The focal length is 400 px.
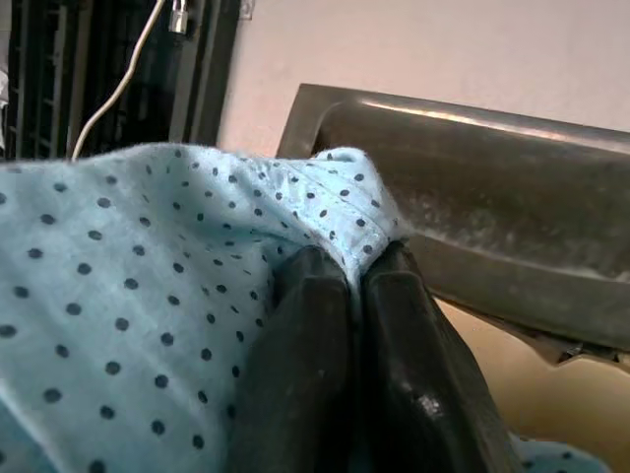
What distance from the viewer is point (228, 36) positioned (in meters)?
0.726

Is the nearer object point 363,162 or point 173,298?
point 173,298

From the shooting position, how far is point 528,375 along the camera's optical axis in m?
0.289

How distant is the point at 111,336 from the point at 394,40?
59.5 cm

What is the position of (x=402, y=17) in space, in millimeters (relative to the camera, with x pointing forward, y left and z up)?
(553, -120, 295)

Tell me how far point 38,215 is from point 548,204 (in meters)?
0.320

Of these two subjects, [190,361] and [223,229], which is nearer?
[190,361]

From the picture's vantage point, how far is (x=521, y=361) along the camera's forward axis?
0.959 feet

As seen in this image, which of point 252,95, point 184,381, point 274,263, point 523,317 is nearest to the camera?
point 184,381

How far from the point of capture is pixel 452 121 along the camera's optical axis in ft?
1.131

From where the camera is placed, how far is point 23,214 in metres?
0.062

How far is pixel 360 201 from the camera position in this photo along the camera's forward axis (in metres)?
0.084

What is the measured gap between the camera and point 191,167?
92 mm

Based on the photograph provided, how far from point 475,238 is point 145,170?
29.8 cm

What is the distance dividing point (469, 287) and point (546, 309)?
0.180 feet

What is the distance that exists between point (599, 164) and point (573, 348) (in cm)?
12.9

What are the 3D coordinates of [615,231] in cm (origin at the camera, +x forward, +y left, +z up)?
(27.0, -20.3, -0.1)

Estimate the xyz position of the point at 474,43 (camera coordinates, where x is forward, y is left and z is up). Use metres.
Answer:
(0.508, -0.203, 0.237)

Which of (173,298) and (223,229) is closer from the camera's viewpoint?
(173,298)

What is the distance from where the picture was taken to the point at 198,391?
0.061 meters

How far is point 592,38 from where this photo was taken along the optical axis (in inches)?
17.49

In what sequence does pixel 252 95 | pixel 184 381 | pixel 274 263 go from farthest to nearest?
pixel 252 95
pixel 274 263
pixel 184 381

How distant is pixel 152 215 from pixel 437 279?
0.289 meters
